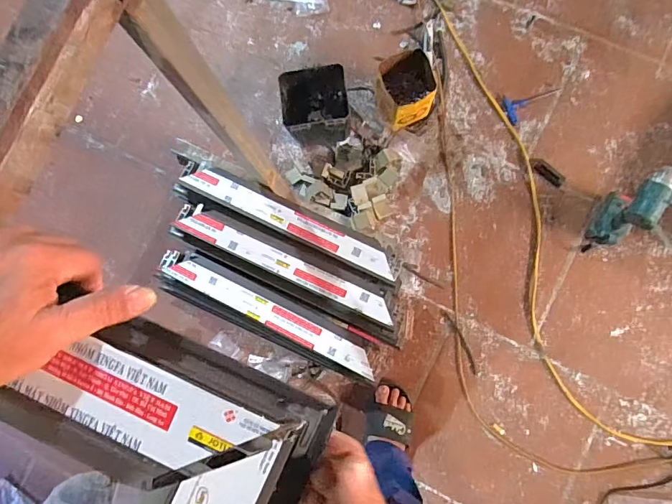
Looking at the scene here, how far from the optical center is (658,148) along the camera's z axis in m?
1.14

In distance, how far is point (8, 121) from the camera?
369 millimetres

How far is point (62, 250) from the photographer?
1.014 ft

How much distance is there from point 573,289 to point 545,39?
0.65 meters

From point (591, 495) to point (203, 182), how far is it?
1.14m

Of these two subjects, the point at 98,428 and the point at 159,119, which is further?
the point at 159,119

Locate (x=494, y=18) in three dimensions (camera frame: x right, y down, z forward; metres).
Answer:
(0.414, -0.611, 1.205)

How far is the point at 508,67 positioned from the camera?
119.1 centimetres

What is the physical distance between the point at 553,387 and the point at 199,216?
913 mm

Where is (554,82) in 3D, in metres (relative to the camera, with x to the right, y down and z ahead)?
(0.559, -0.434, 1.179)

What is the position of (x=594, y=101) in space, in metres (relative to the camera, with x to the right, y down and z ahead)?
(0.651, -0.379, 1.162)

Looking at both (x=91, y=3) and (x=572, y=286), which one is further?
(x=572, y=286)

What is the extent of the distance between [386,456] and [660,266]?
2.562ft

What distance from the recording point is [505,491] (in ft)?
3.58

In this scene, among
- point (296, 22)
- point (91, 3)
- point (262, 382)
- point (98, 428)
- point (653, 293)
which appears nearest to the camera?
point (98, 428)

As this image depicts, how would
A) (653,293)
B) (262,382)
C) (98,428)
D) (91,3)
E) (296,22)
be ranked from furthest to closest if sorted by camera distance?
(296,22)
(653,293)
(91,3)
(262,382)
(98,428)

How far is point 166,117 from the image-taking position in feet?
4.17

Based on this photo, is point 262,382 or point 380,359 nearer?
point 262,382

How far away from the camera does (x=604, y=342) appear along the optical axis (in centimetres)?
109.6

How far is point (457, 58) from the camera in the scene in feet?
3.97

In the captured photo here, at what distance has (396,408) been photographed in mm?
1094

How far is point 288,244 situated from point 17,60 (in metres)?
0.65

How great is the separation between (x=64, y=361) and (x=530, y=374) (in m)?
1.05
